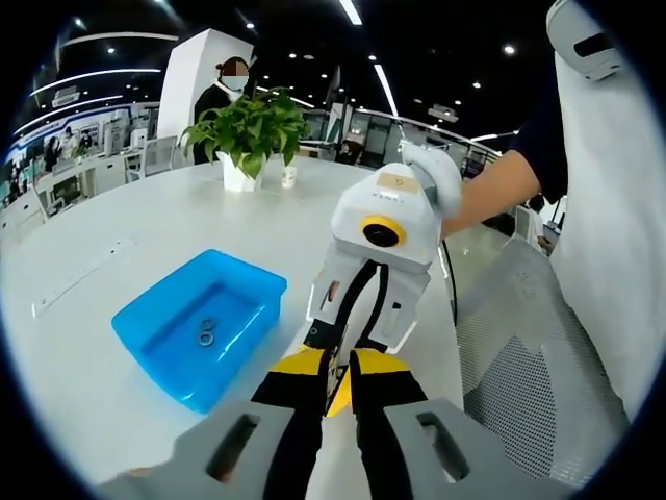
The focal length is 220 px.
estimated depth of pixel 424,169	5in
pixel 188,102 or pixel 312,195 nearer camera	pixel 312,195
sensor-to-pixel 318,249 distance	16in
